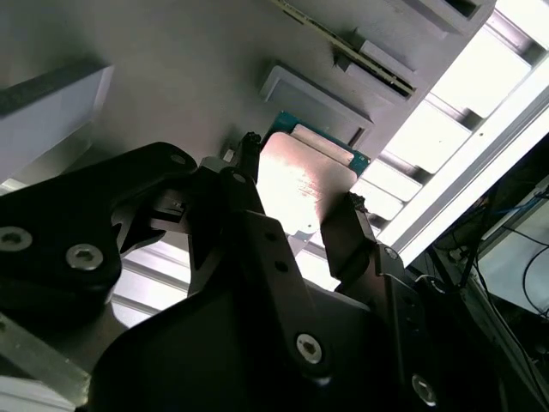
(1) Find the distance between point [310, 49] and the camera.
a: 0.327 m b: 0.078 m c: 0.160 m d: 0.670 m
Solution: c
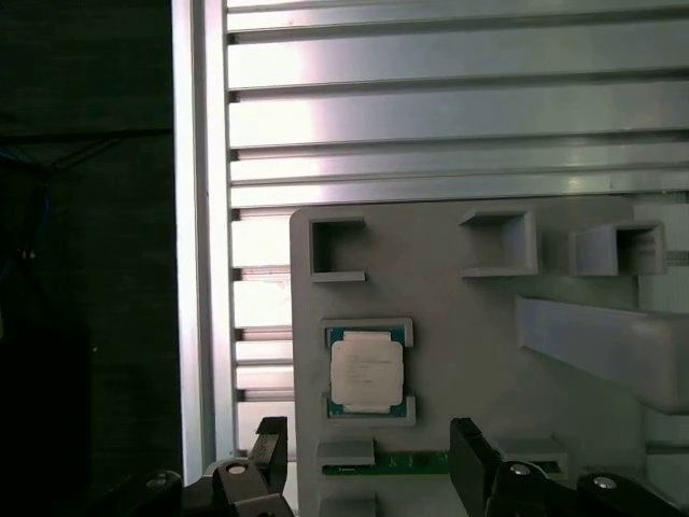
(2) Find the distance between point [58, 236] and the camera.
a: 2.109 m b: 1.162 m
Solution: b
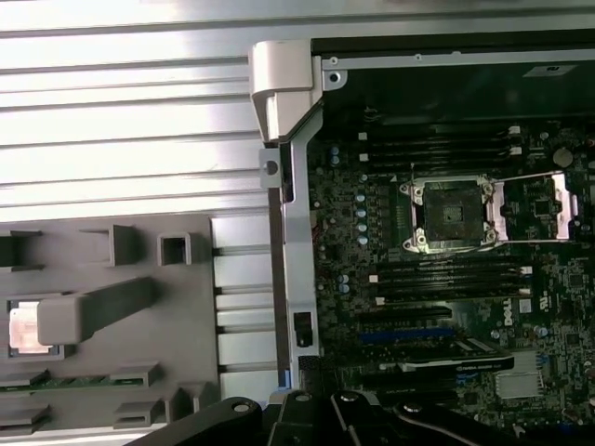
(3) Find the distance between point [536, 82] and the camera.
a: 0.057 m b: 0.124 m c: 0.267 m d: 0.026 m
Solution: c
